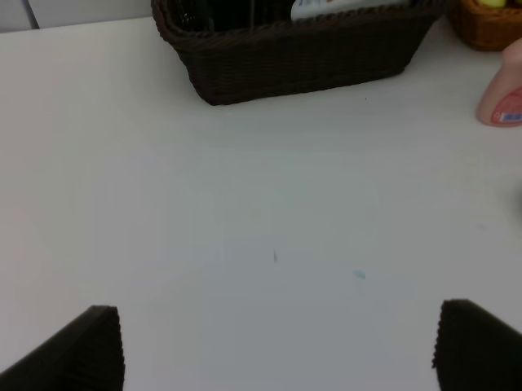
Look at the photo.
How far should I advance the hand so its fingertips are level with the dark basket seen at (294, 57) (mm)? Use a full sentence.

The fingertips would draw level with the dark basket seen at (294, 57) after a forward move of 412 mm.

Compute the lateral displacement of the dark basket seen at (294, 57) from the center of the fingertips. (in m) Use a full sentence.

In the left-right direction, the dark basket seen at (294, 57) is displaced from the claw by 0.028 m to the right.

